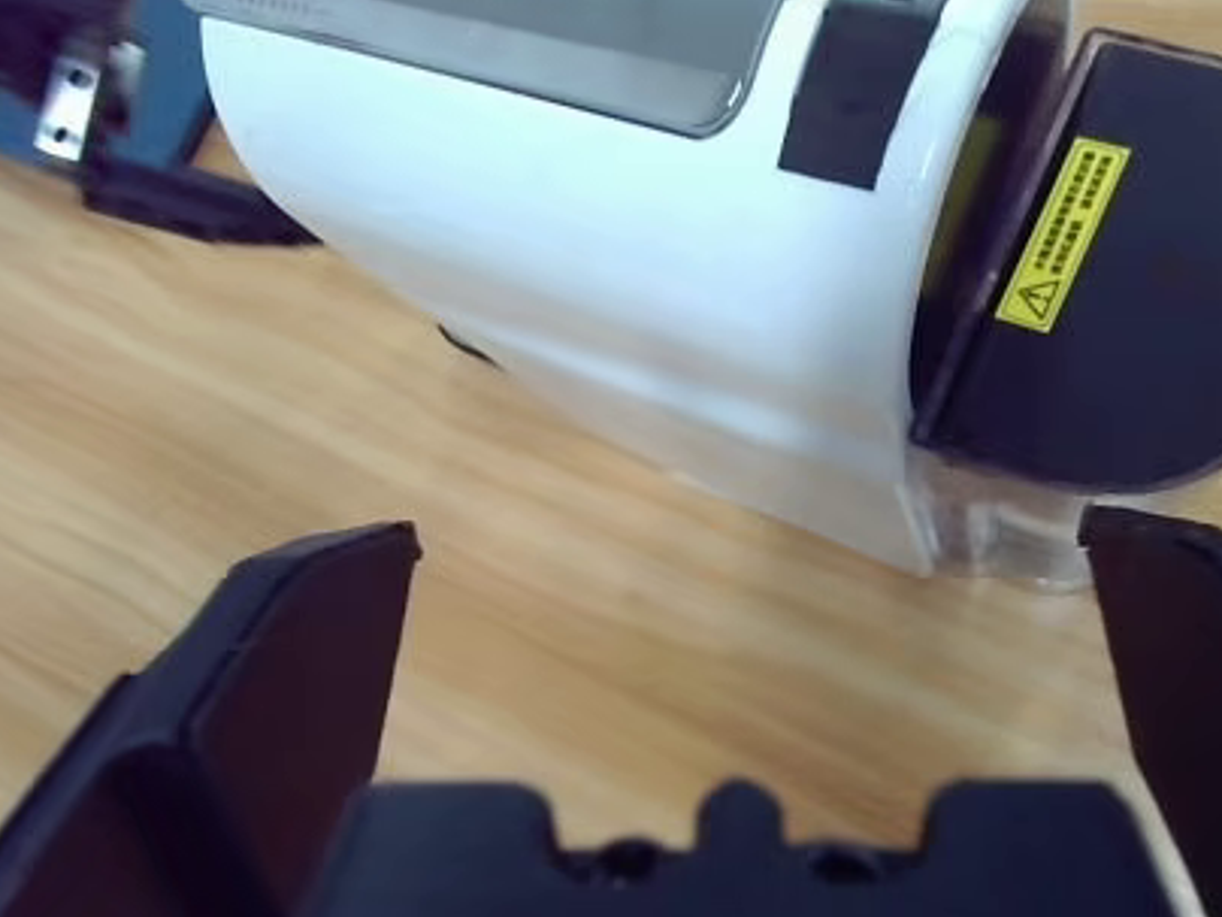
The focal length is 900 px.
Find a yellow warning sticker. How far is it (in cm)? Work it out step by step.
Pixel: (1066, 234)
Edge pixels: (1021, 326), (1104, 144)
Size in pixels = sqrt((1104 - 1021)^2 + (326 - 144)^2) = 200 px
Actual size ≈ 4.5 cm
Distance from the camera = focal length * actual size / size in pixels = 900 * 4.5 / 200 = 20.2 cm
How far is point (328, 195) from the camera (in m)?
0.230
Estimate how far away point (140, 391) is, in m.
0.487
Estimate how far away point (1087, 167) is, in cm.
20.0
